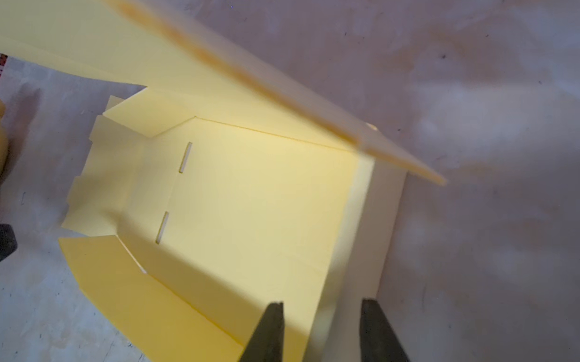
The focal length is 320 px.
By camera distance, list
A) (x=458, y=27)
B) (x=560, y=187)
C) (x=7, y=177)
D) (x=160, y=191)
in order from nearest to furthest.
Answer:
(x=560, y=187), (x=458, y=27), (x=160, y=191), (x=7, y=177)

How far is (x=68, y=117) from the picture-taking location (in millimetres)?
344

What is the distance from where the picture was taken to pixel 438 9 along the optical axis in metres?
0.134

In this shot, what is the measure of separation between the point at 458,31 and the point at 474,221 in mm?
76

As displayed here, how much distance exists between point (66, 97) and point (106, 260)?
0.737 feet

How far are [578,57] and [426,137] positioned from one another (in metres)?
0.059

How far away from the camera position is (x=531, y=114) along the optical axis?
0.354ft

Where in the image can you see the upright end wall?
(369,259)

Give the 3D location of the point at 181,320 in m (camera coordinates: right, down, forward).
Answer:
(-0.055, 0.067, 0.180)

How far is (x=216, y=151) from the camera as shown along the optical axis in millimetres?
196

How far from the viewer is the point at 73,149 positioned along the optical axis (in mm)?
321

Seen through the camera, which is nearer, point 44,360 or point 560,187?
point 560,187

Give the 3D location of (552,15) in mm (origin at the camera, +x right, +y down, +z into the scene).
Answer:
(101, -60, 108)

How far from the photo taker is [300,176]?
0.519 feet

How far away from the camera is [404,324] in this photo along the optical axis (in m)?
0.125

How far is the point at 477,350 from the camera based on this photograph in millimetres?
110

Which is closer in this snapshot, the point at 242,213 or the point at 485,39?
the point at 485,39
